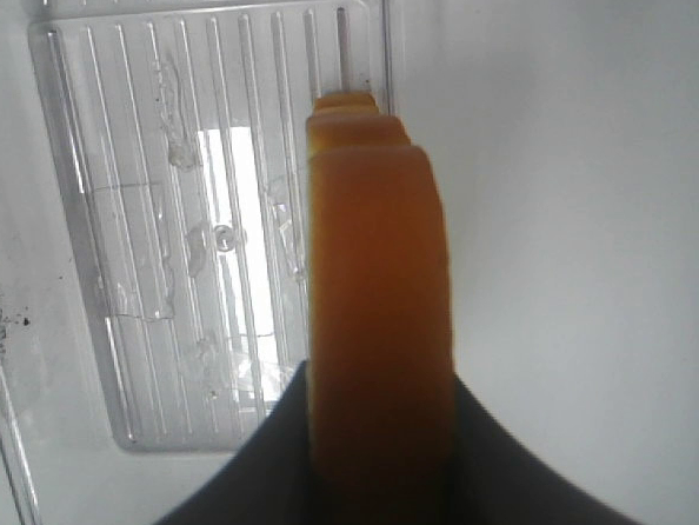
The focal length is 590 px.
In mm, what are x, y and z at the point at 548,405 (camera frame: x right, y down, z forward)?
(79, 57, 235)

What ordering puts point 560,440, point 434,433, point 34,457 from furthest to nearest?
point 34,457
point 560,440
point 434,433

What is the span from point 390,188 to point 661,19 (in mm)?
164

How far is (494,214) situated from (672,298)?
0.239ft

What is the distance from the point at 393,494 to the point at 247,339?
0.17m

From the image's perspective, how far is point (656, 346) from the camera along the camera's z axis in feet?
0.73

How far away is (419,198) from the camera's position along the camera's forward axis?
7.5 cm

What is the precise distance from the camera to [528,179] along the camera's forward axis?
0.21 meters

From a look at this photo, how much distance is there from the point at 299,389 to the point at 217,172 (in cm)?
13.5

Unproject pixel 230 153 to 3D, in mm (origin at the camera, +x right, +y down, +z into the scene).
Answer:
(-44, -40, 215)

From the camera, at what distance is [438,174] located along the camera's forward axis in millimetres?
211

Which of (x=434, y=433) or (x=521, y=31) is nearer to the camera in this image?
(x=434, y=433)

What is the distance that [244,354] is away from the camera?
0.786ft

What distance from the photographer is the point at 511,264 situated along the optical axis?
219 millimetres

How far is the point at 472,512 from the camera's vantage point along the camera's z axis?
6.8 centimetres

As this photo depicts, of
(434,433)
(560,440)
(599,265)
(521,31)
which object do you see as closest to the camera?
(434,433)

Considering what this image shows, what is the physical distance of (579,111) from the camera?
200 mm

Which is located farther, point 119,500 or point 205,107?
point 119,500

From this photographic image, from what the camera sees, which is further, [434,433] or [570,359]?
[570,359]

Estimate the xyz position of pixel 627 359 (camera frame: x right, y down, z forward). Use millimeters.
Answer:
(106, 37, 226)

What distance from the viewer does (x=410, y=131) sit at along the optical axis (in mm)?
207

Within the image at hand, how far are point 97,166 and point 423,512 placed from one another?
0.19 m

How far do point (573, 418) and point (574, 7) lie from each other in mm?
153
